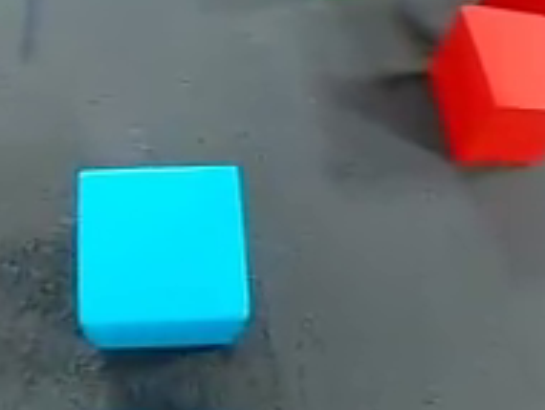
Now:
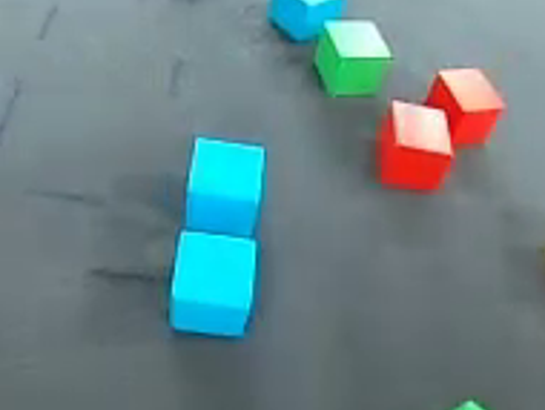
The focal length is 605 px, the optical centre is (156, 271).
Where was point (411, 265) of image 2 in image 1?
[525, 325]
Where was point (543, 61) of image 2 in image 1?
out of view
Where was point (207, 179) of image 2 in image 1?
[120, 282]
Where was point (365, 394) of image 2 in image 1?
out of view
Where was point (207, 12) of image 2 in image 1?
out of view
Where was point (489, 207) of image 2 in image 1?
out of view
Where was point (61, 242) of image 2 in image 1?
out of view
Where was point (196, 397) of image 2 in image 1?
out of view
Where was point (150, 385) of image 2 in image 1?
out of view
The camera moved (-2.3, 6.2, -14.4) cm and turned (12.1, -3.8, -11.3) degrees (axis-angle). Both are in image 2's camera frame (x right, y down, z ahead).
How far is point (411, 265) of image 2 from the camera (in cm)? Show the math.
Match in image 1: (525, 325)
Lens distortion: too large to triangulate
Estimated depth: about 26.4 cm
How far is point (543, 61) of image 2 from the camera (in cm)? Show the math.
Match in image 1: out of view, so can't triangulate
Estimated depth: about 33.9 cm
